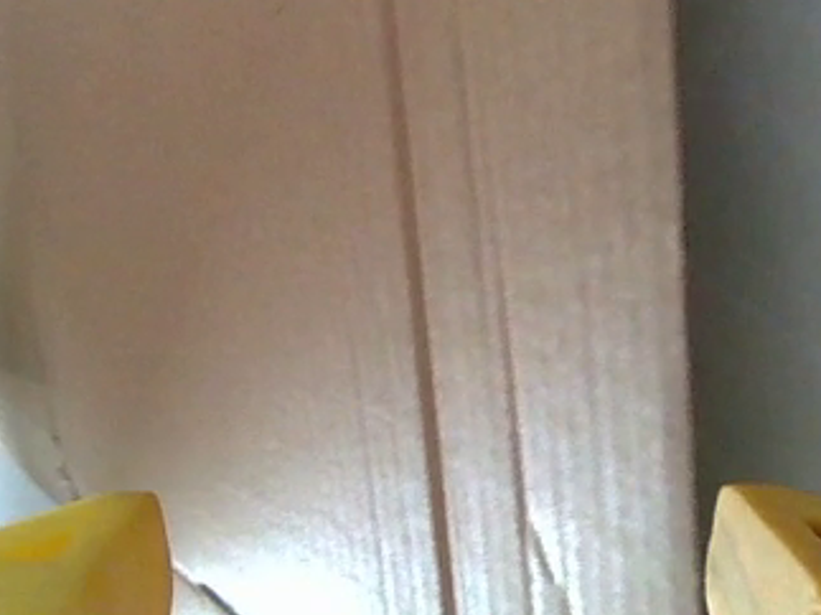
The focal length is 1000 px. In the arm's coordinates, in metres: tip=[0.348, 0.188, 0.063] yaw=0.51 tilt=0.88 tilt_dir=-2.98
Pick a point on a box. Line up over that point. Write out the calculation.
Box: at (326, 273)
Spot straight below the gripper: (680, 420)
Offset right in the picture: about -0.071 m
Offset up in the picture: about 0.003 m
Picture right, in the arm's axes = (cos(yaw), sin(yaw)) = (cos(0.51), sin(0.51)) = (0.873, 0.488)
Picture up, in the arm's axes = (-sin(yaw), cos(yaw)) = (-0.488, 0.873)
Move = offset right * picture right + offset up * picture up = -0.071 * (0.873, 0.488) + 0.003 * (-0.488, 0.873) = (-0.063, -0.032) m
New position = tip + move = (0.348, 0.188) + (-0.063, -0.032) = (0.285, 0.156) m
Distance to move = sqrt((-0.063)^2 + (-0.032)^2) = 0.071 m
Lined up before moving (within 0.02 m)? 0.071 >= 0.02, so no
